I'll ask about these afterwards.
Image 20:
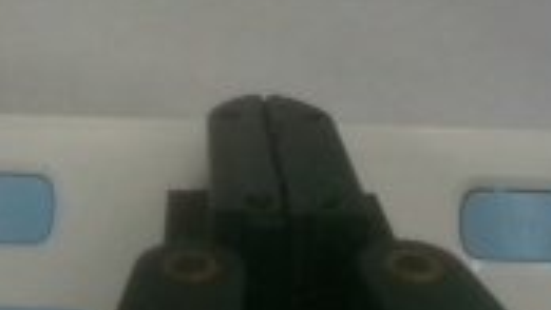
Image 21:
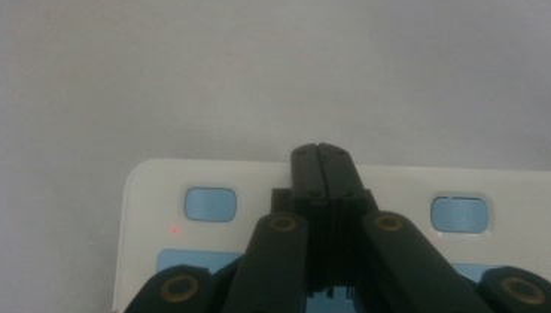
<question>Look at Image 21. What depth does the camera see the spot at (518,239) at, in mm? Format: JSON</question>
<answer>{"value_mm": 100}</answer>
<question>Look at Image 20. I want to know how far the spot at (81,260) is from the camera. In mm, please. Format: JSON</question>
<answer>{"value_mm": 108}</answer>
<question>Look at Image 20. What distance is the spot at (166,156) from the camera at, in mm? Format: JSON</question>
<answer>{"value_mm": 110}</answer>
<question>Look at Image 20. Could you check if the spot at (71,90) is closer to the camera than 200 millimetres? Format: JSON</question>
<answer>{"value": true}</answer>
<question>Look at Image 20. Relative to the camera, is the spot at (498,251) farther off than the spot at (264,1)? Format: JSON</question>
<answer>{"value": false}</answer>
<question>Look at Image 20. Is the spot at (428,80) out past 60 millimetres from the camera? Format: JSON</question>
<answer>{"value": true}</answer>
